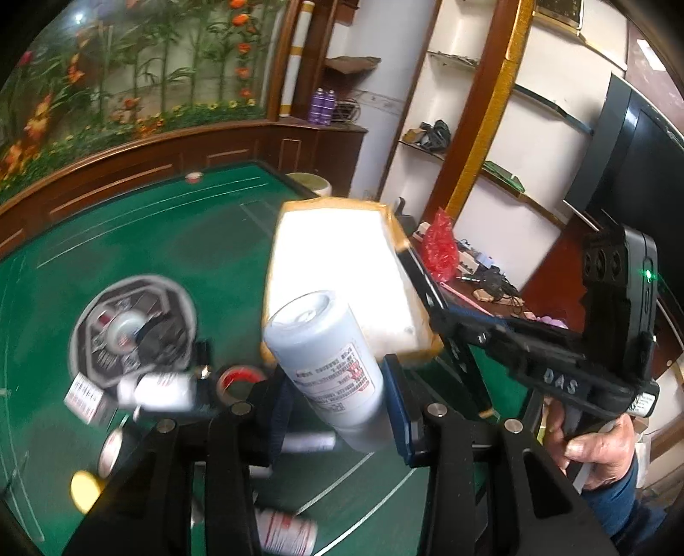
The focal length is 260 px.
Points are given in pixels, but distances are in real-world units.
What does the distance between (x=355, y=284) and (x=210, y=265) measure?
0.690 ft

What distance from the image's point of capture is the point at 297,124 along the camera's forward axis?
1.267m

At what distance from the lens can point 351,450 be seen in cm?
21.6

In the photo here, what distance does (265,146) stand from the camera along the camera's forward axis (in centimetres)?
129.1

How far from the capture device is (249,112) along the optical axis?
111.6cm

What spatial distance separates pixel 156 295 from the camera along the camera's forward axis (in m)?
0.286

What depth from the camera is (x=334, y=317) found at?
0.081m

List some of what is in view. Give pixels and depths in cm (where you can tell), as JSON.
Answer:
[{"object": "green table", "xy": [149, 239], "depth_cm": 35.5}, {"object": "red tape roll", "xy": [240, 378], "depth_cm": 23.0}, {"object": "red-printed label", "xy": [329, 364], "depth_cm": 8.0}, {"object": "white stool", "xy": [309, 183]}, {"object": "round black-and-white dish", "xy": [132, 324], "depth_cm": 24.7}]

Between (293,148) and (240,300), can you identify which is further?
(293,148)

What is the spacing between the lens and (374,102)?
136.9 centimetres

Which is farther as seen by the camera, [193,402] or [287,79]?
[287,79]

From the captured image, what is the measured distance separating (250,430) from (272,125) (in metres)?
1.528

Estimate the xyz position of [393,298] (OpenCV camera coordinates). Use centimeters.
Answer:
(7.3, 1.2, 35.2)

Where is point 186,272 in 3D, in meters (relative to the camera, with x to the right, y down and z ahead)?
(-0.218, -0.024, 0.328)

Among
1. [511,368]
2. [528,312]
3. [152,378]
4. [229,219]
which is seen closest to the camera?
[511,368]

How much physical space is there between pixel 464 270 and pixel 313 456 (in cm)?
119.9

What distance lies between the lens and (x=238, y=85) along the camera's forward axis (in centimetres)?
99.9

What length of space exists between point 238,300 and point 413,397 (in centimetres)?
28.0
